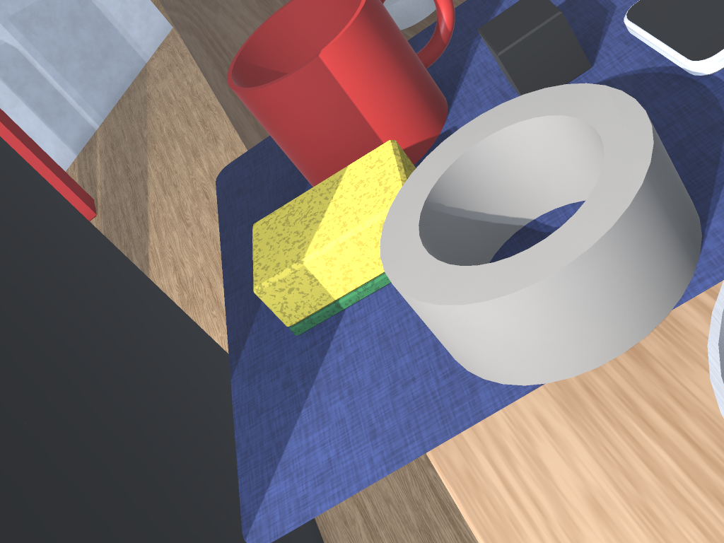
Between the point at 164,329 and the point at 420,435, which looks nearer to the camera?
the point at 420,435

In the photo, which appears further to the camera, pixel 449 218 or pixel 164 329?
pixel 164 329

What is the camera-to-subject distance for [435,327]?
35.1 centimetres

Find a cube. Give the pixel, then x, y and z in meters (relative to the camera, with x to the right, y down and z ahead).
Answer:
(534, 46), at (0.082, -0.106, 0.449)

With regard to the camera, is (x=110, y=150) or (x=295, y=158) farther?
(x=110, y=150)

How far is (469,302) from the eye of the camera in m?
0.322

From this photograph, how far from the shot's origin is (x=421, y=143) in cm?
49.2

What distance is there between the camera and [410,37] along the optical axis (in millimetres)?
598

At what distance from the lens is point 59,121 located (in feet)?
10.739

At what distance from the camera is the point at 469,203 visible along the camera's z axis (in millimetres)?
394

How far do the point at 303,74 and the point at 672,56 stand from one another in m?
0.169

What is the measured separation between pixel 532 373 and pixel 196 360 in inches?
48.89

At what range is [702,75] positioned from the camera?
0.408 meters

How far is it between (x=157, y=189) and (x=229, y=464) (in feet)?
5.075

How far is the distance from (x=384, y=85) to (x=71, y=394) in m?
0.672

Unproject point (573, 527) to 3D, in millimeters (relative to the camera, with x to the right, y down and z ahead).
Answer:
(66, 81, 299)

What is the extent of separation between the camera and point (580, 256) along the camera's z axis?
1.006 ft

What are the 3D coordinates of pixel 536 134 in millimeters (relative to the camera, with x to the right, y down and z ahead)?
(70, -55, 379)
